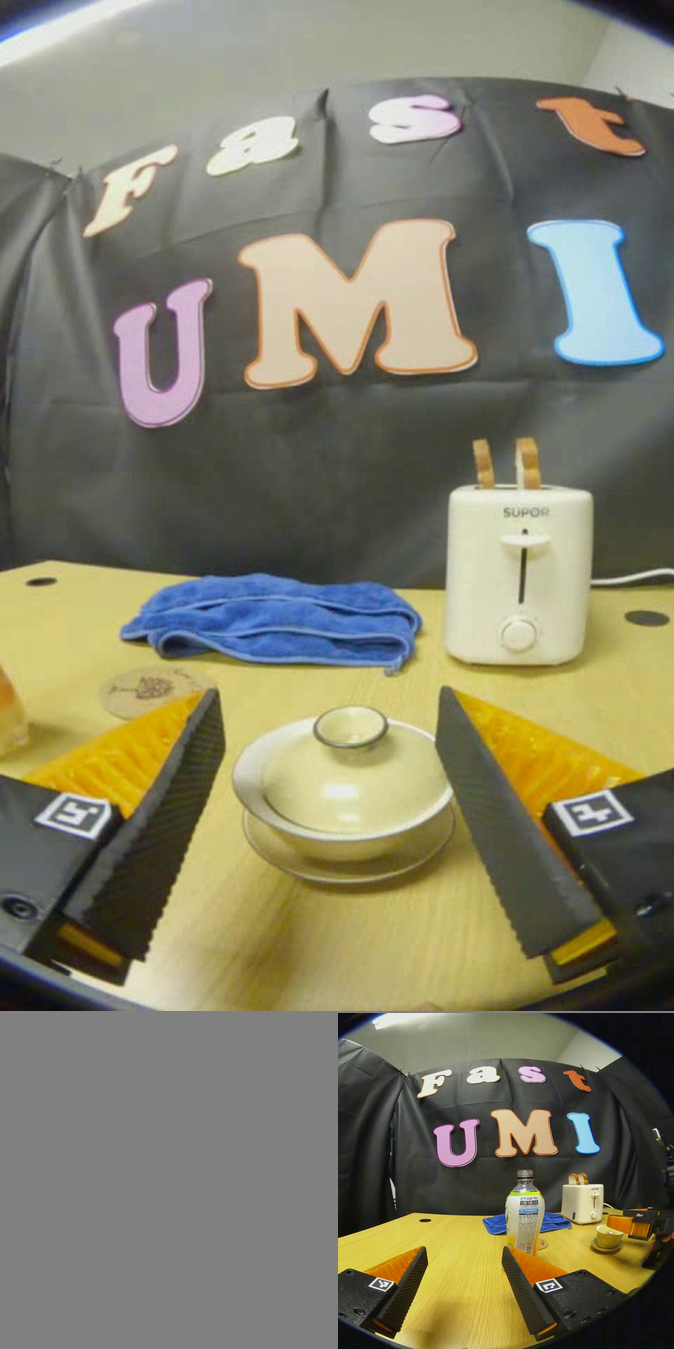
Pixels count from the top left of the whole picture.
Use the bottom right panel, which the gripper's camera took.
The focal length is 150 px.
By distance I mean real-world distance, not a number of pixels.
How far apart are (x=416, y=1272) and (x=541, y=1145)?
30.76 inches

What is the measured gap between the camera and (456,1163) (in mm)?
763

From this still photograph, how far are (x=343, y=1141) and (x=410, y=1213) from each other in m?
0.563

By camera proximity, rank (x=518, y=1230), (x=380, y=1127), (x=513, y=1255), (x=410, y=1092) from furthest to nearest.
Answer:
(x=410, y=1092) > (x=380, y=1127) > (x=518, y=1230) > (x=513, y=1255)

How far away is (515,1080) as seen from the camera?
2.611ft

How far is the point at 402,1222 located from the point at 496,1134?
0.665 metres

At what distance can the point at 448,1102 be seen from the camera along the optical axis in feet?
2.566

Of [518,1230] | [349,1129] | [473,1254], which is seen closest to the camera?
[518,1230]

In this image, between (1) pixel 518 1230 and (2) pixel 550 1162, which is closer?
(1) pixel 518 1230

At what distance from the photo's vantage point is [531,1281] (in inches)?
3.23

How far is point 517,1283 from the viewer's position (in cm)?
9.0

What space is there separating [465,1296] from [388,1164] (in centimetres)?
78.1

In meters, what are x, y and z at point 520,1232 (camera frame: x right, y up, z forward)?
(0.025, -0.086, 0.211)

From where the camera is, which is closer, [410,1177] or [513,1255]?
[513,1255]

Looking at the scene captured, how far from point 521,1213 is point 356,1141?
2.544ft

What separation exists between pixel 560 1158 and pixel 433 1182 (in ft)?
2.340

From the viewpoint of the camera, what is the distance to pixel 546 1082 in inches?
31.32

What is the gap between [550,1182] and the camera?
768 millimetres

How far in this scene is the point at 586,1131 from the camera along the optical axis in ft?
2.637

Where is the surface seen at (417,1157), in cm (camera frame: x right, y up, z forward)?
(-47.6, 14.9, 69.9)

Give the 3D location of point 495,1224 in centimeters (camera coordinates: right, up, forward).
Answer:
(-2.8, -16.7, 48.1)

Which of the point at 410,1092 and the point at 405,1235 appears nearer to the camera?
the point at 405,1235

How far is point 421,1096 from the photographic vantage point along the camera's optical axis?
778mm
